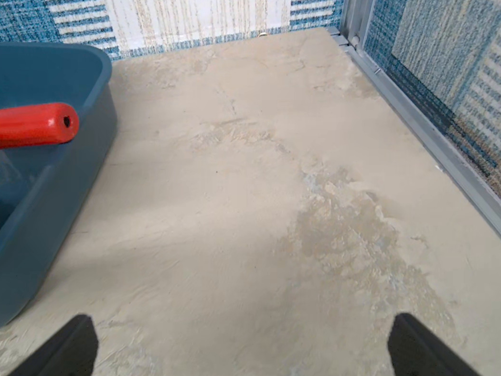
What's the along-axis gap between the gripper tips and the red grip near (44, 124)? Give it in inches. 5.1 inches
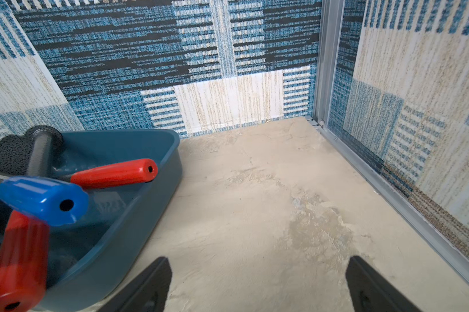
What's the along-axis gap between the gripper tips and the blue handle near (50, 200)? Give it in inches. 1.2 inches
